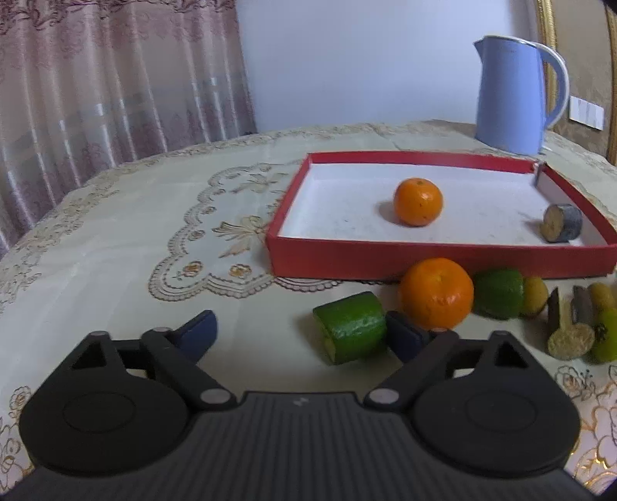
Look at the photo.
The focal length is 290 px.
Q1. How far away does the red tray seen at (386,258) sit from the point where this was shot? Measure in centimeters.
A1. 17.6cm from the camera.

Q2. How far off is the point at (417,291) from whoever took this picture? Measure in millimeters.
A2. That's 144mm.

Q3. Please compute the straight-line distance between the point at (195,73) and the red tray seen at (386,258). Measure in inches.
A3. Around 45.5in, point to point.

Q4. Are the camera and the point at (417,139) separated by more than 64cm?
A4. no

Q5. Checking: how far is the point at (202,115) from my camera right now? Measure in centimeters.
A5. About 105.2cm from the camera.

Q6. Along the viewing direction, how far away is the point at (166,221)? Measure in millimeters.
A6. The point at (166,221) sits about 305mm away.

